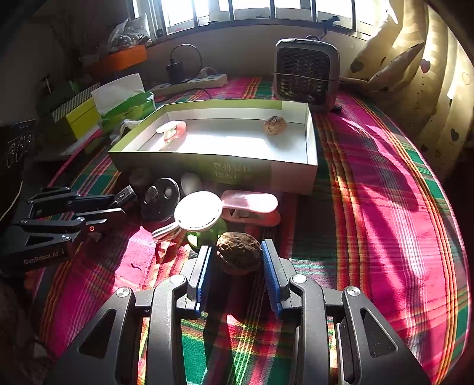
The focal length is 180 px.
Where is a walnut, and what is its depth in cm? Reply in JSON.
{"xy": [239, 251], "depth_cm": 10.5}
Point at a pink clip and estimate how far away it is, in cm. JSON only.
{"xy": [251, 207], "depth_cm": 13.0}
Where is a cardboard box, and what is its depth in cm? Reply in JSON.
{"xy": [224, 146], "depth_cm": 22.1}
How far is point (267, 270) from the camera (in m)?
0.095
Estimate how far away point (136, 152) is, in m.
0.174
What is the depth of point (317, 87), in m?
0.235
